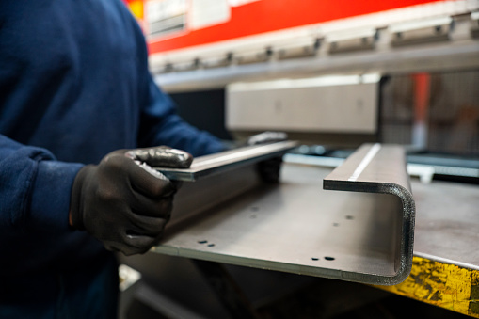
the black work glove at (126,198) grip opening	11.1cm.
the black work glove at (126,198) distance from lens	48.9cm.
